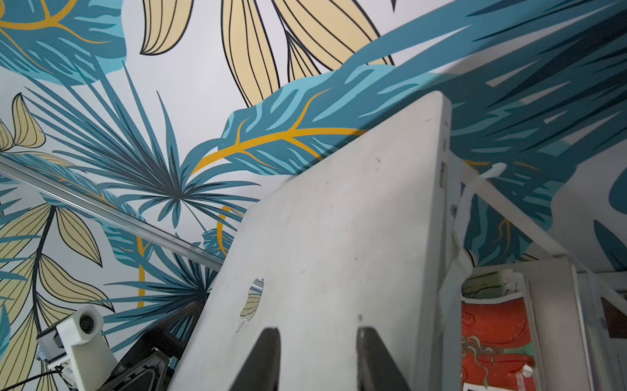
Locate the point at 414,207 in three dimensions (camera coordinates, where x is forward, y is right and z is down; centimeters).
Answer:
(12.7, 4.3, 0.5)

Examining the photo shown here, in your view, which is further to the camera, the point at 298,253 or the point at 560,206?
the point at 560,206

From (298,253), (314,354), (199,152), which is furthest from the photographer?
(199,152)

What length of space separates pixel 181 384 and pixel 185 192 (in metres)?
0.381

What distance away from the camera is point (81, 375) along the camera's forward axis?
322 millimetres

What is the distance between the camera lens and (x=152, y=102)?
1.281ft

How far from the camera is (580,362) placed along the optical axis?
19.7 centimetres

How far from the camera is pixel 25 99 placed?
0.482m

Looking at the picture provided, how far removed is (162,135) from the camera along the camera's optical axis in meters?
0.449

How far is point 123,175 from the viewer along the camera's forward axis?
0.615 meters

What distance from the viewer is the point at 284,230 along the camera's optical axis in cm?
24.2

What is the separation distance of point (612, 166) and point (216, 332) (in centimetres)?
37.7

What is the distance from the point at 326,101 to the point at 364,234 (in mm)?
188

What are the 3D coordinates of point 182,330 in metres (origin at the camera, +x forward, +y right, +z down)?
(0.397, -0.170, 0.162)

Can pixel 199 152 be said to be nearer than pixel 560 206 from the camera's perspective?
No

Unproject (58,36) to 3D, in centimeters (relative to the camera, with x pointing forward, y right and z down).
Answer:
(34.1, -30.3, -17.7)

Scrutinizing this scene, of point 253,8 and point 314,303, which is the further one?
point 253,8

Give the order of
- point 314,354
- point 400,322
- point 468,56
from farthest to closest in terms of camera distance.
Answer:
point 468,56, point 314,354, point 400,322

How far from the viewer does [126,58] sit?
33.6 cm

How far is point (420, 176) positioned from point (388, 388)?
0.085 m

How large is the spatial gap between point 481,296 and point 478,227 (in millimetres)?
163

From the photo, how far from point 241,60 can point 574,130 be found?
1.003ft

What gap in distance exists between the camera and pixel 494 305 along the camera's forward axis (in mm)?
244
